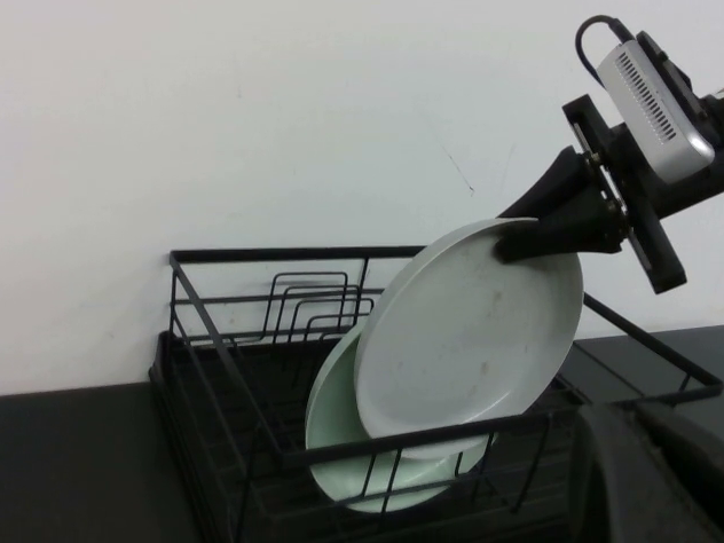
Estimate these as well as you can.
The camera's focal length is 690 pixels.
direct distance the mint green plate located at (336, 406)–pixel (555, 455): 28.5 cm
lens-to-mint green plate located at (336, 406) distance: 49.9 cm
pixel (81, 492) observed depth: 53.3 cm
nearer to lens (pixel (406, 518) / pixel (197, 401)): pixel (406, 518)
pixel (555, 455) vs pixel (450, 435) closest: pixel (450, 435)
